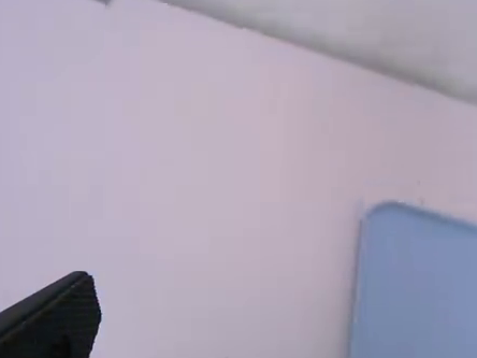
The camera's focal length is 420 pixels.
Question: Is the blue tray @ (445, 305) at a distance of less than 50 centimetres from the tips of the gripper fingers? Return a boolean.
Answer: true

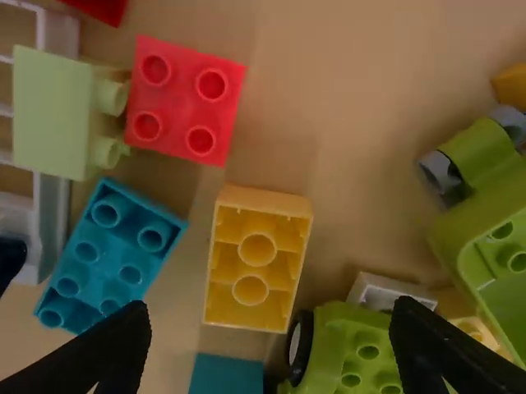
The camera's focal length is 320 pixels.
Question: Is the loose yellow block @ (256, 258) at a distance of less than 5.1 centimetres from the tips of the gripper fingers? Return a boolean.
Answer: true

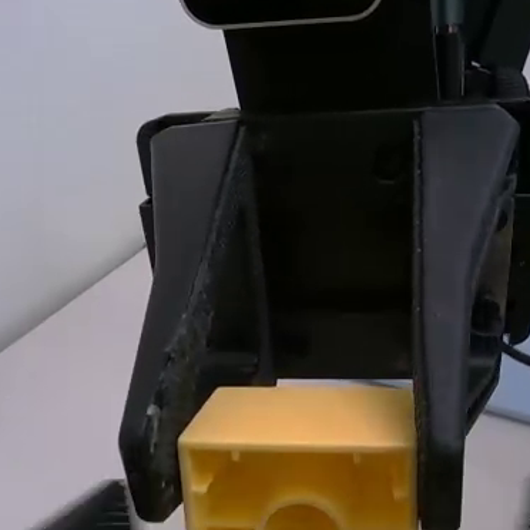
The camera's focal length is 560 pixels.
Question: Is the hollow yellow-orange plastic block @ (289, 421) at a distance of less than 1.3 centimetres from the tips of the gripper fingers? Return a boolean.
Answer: false

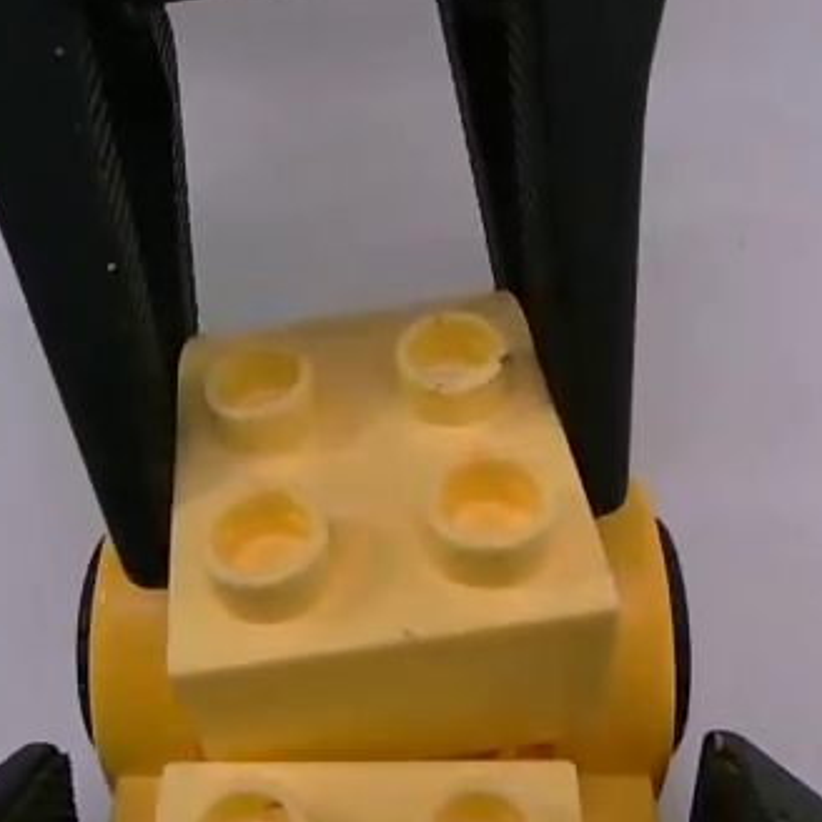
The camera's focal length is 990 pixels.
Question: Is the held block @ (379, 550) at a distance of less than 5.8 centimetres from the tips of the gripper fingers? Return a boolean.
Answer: true

